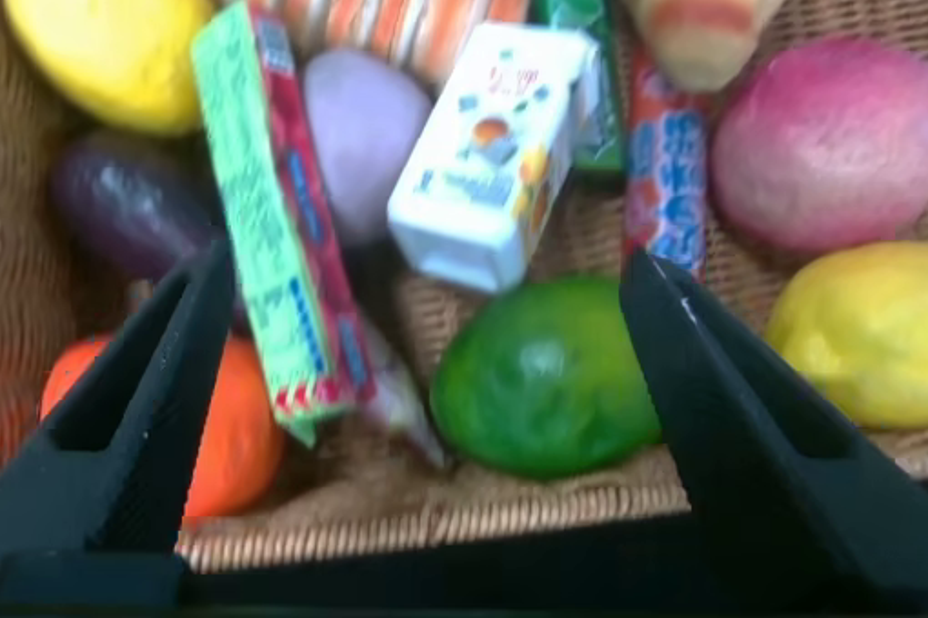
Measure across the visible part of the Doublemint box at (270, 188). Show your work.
Physical span: about 13.0 cm
Edge pixels: (225, 9), (328, 414)
Span in the image = sqrt((328 - 225)^2 + (414 - 9)^2) = 418 px
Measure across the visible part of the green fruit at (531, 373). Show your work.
Physical span: about 5.8 cm
Edge pixels: (508, 295), (563, 477)
Span in the image = sqrt((563 - 508)^2 + (477 - 295)^2) = 190 px
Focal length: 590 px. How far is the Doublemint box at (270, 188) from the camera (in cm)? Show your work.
Distance from the camera = focal length * physical span / span in the image = 590 * 13.0 / 418 = 18.3 cm
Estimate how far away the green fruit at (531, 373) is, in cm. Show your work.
Distance from the camera = focal length * physical span / span in the image = 590 * 5.8 / 190 = 18.0 cm
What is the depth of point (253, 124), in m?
0.177
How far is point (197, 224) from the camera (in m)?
0.193
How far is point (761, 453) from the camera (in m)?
0.082
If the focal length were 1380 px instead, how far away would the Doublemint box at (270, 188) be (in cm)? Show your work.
Distance from the camera = focal length * physical span / span in the image = 1380 * 13.0 / 418 = 42.9 cm
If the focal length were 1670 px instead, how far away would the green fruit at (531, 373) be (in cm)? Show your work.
Distance from the camera = focal length * physical span / span in the image = 1670 * 5.8 / 190 = 51.0 cm
